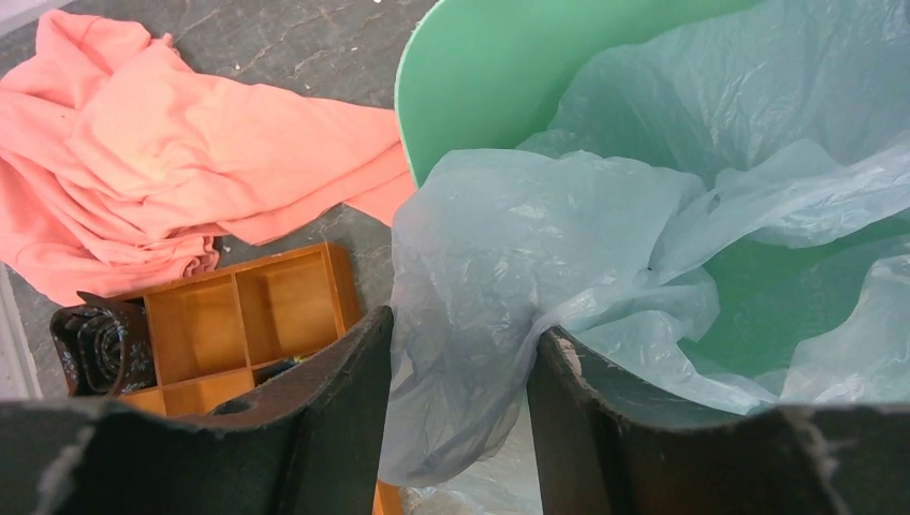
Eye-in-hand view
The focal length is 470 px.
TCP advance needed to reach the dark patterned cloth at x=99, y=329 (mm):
128
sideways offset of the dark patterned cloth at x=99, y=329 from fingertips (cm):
left by 31
